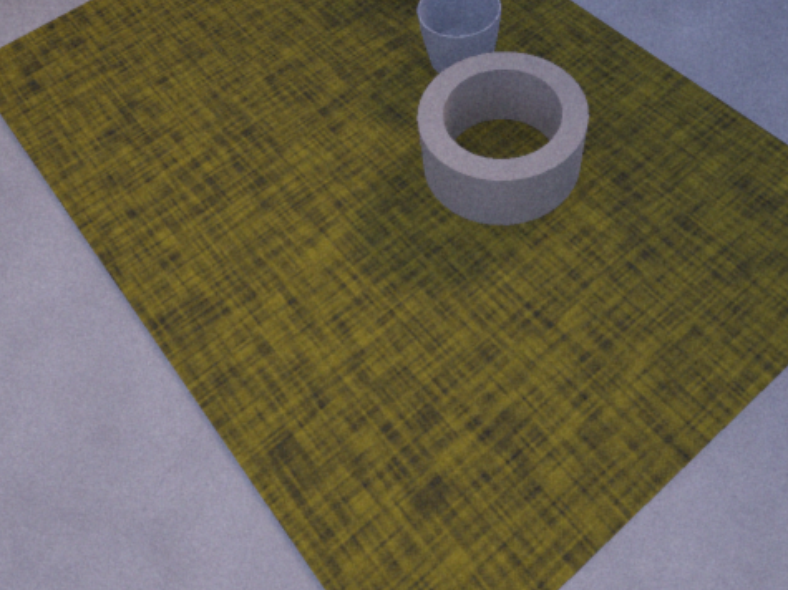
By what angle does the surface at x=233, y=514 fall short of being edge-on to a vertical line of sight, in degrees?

Approx. 90 degrees

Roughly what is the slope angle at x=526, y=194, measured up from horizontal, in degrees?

Approx. 90 degrees

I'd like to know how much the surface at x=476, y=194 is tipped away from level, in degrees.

Approx. 90 degrees

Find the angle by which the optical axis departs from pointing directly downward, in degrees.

Approx. 29 degrees

